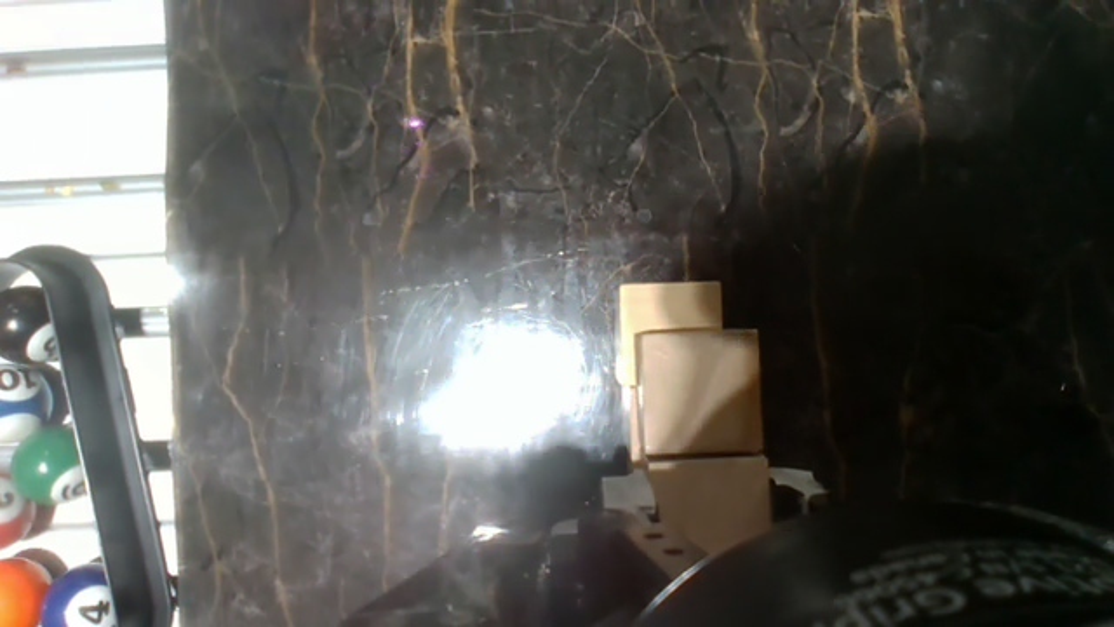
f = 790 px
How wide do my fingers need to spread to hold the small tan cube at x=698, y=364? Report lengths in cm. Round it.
3
